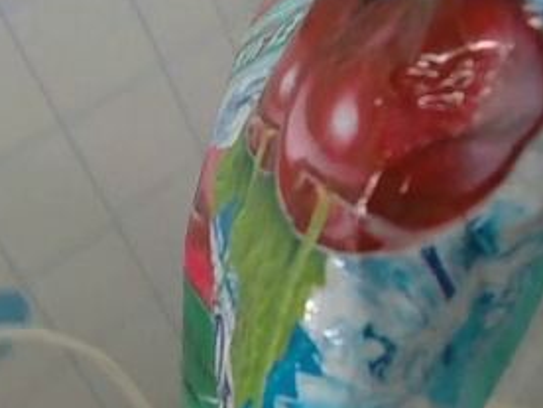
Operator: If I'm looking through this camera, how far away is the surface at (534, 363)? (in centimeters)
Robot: 59.7 centimeters.
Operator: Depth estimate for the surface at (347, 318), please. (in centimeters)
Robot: It's roughly 6.2 centimeters from the lens.
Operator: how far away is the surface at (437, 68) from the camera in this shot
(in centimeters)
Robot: It's about 6.2 centimeters away.
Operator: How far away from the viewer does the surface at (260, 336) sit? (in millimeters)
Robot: It's roughly 68 millimeters from the lens.
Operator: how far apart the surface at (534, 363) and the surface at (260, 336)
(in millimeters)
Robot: It comes to 580 millimeters.
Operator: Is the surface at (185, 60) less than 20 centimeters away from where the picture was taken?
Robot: No.
